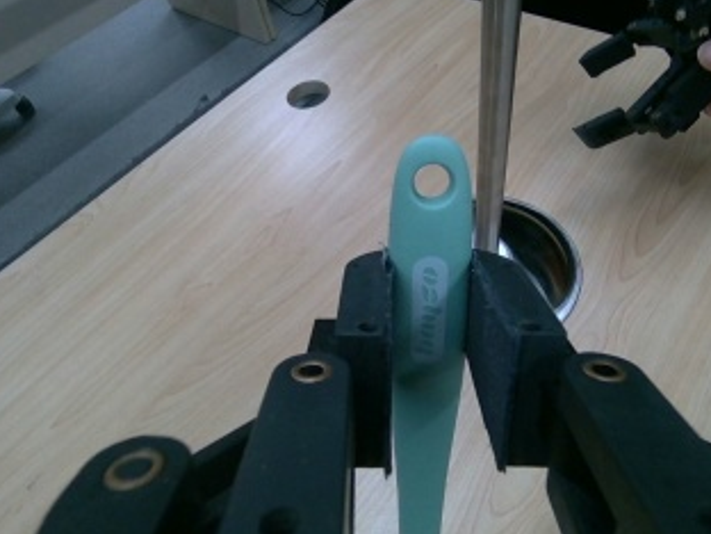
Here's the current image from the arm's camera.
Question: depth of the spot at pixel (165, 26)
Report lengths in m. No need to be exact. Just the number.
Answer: 1.88

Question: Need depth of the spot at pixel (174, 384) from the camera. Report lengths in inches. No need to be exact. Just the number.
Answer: 15

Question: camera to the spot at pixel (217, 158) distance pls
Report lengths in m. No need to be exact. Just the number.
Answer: 0.52

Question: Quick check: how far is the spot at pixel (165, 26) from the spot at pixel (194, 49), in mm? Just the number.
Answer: 233

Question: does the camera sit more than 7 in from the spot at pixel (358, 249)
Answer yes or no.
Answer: Yes

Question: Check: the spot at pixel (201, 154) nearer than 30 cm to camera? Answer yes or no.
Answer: No

